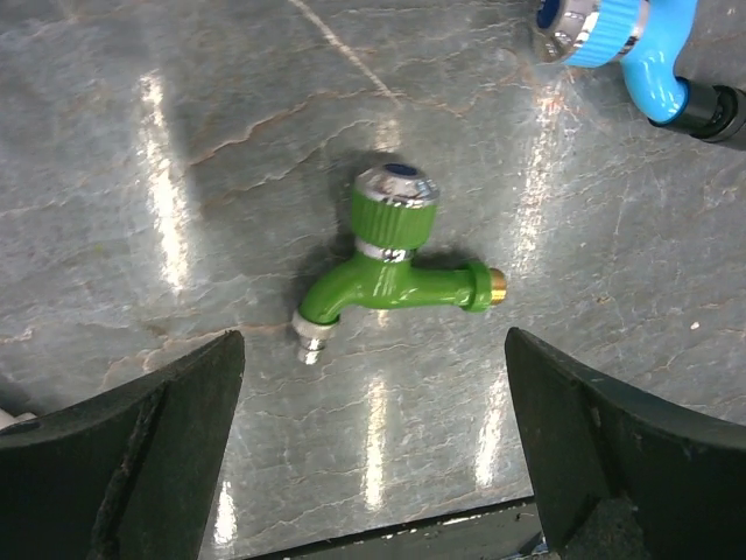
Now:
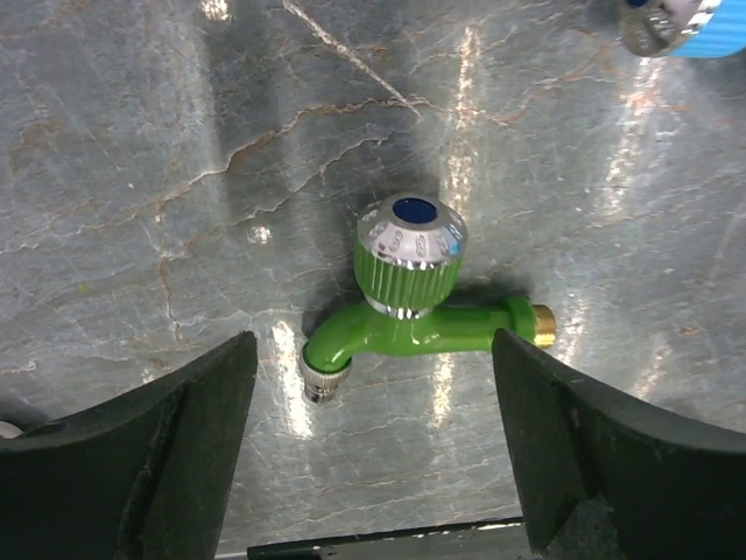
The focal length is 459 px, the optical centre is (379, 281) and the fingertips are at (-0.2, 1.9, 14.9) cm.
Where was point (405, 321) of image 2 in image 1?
[390, 269]
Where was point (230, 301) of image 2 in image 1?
[233, 264]
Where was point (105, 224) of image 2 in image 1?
[132, 184]
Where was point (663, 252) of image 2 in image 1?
[578, 228]
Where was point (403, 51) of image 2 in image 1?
[388, 55]
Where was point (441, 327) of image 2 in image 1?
[417, 280]
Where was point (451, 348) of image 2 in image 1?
[424, 302]
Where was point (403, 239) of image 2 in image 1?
[397, 185]
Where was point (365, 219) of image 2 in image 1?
[361, 176]
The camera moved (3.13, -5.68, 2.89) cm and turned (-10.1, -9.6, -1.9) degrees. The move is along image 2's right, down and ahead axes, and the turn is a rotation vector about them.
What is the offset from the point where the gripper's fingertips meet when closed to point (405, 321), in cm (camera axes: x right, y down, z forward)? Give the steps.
Same point in image 1: (390, 269)
Lens distortion: small
Without the rotation = (390, 269) rotated by (10.1, 9.6, 1.9) degrees = (471, 187)
Shift in y = 187 − 321 = -134 px
Pixels from centre = 187 − 281 = -94 px
Depth = (focal length × move down − pixels from centre × move ahead) ÷ shift = (459 × (-5.68) − (-94) × 2.89) ÷ (-134) = (-2607.12 − (-271.66)) ÷ (-134) = -2335.46 ÷ (-134) = 17.4 cm
Right of the camera = (x − centre x) × depth ÷ focal length = (405 − 379) × 17.4 ÷ 459 = 1.0 cm
Down from the camera = (y − centre y) × depth ÷ focal length = (321 − 281) × 17.4 ÷ 459 = 1.5 cm
From the fingertips = (right, down, depth) − fingertips = (1.0, 1.5, 17.4) − (-0.2, 1.9, 14.9) = (1.2, -0.4, 2.5) cm
Between the fingers? no
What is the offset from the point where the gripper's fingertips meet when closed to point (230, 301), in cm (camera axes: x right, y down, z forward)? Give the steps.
Same point in image 1: (233, 264)
Lens distortion: small
Without the rotation = (233, 264) rotated by (10.1, 9.6, 1.9) degrees = (314, 180)
Shift in y = 180 − 301 = -121 px
Pixels from centre = 180 − 281 = -101 px
Depth = (focal length × move down − pixels from centre × move ahead) ÷ shift = (459 × (-5.68) − (-101) × 2.89) ÷ (-121) = (-2607.12 − (-291.89)) ÷ (-121) = -2315.23 ÷ (-121) = 19.1 cm
Right of the camera = (x − centre x) × depth ÷ focal length = (230 − 379) × 19.1 ÷ 459 = -6.2 cm
Down from the camera = (y − centre y) × depth ÷ focal length = (301 − 281) × 19.1 ÷ 459 = 0.8 cm
From the fingertips = (right, down, depth) − fingertips = (-6.2, 0.8, 19.1) − (-0.2, 1.9, 14.9) = (-6.0, -1.1, 4.2) cm
Between the fingers? no
